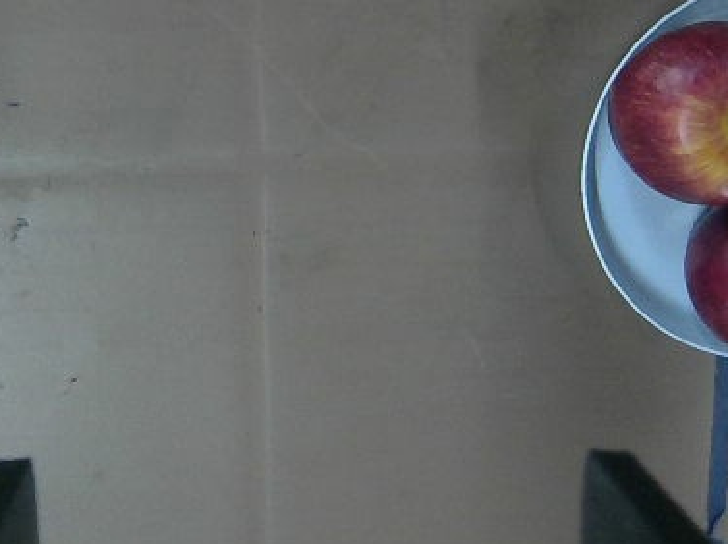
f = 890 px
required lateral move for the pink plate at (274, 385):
not in view
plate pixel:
(620, 232)
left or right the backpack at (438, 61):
not in this picture
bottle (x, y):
no bottle in this image
